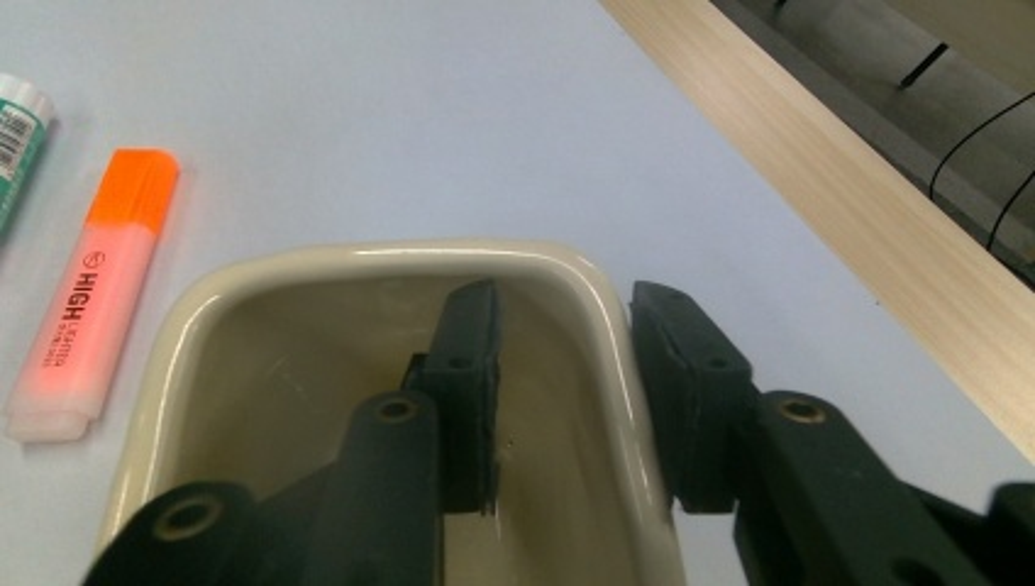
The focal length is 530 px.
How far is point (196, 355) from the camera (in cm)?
8.8
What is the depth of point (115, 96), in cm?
25.3
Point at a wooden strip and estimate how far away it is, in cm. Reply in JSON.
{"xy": [958, 299], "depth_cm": 26.2}
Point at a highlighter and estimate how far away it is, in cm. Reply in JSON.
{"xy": [54, 404], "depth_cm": 16.9}
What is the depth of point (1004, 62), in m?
0.99
